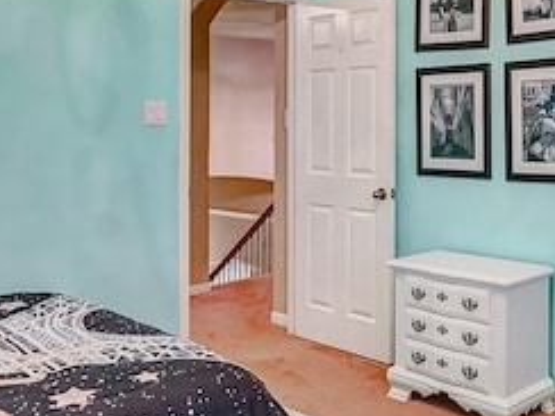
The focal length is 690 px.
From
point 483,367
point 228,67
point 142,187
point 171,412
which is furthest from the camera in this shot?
point 228,67

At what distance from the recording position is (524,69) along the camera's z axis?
121 inches

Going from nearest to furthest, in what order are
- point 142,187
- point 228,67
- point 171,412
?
point 171,412, point 142,187, point 228,67

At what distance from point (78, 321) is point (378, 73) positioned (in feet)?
7.02

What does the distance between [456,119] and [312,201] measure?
3.56 ft

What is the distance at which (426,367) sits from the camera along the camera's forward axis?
3219 millimetres

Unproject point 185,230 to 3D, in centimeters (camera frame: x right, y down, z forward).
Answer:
(-45, 10, 365)

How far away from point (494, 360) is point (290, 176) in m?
1.84

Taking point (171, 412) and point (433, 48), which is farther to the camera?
point (433, 48)

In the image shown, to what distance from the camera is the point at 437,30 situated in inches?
136

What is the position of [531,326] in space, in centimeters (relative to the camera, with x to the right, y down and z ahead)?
(114, 52, 300)

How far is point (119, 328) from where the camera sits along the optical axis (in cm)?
223

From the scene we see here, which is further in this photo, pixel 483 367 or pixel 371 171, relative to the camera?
pixel 371 171

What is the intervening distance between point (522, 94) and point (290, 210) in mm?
1750

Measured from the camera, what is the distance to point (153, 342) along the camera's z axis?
6.76 feet

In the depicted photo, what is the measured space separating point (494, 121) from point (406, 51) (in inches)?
26.7

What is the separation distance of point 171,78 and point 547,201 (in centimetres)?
195

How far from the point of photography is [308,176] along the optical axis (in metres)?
4.17

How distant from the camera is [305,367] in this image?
150 inches

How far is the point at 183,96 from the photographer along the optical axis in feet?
11.7

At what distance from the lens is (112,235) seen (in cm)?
345

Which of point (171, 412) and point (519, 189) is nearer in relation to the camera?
point (171, 412)

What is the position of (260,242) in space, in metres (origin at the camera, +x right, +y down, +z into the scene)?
(-0.13, 0.30, 6.70)
